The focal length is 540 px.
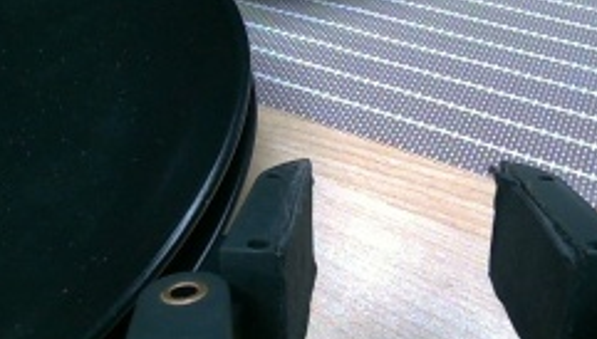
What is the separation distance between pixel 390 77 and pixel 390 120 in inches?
0.85

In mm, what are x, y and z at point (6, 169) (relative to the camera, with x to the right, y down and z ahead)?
(-80, 0, 159)

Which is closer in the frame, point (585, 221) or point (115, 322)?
point (585, 221)

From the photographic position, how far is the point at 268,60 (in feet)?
0.678

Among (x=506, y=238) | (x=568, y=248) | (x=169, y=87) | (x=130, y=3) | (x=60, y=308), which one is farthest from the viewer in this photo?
(x=130, y=3)

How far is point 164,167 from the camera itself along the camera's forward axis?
0.456 ft

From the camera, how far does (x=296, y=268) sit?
81mm

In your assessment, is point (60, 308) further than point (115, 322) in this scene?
Yes

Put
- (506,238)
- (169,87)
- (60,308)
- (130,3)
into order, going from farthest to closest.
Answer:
(130,3) > (169,87) > (60,308) > (506,238)

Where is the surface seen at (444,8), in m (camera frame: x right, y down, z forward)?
(0.060, -0.066, 0.217)

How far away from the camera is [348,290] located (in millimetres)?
141

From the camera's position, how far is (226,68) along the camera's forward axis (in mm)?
151

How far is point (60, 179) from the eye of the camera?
154mm

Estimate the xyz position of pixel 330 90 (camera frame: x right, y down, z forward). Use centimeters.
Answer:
(1.2, -2.8, 19.2)

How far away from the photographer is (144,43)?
0.603ft

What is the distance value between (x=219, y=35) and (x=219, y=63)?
0.037 feet

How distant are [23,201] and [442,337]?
0.375ft

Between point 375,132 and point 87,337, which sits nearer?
point 87,337

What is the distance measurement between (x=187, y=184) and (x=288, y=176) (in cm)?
3.9

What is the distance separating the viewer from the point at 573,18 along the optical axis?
0.668ft

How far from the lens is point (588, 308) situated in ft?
0.221

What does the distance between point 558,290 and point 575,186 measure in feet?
0.310

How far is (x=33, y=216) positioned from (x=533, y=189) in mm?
123
